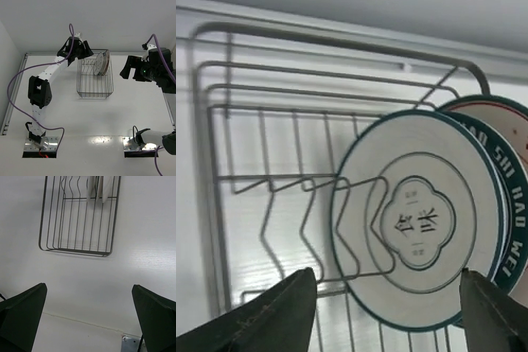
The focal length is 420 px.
> Where does the rack @ <232, 183> sit laterally compared with the fingertips, in centimetres? A rough figure will do. Digits only. Positive means right.
-14
> If the end effector travels 10 centimeters straight along where it's pointed, does it stop short of the rack @ <232, 183>? (yes/no)
yes
